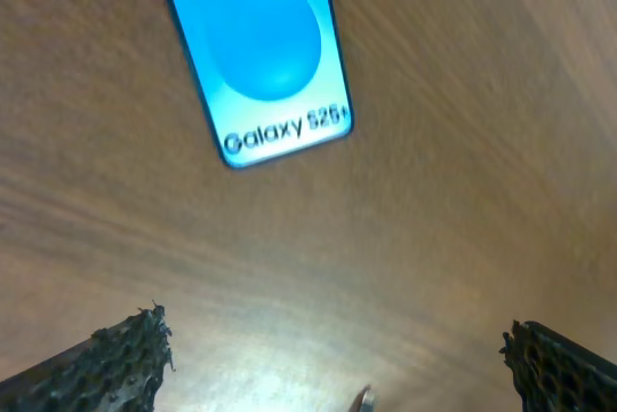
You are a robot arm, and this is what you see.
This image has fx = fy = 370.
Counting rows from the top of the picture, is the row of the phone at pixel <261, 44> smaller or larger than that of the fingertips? Smaller.
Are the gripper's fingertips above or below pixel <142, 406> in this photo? Above.
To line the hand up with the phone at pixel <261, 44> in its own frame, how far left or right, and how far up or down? Left 4.0 cm and up 6.4 cm.
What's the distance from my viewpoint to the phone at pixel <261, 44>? 17.9 cm.
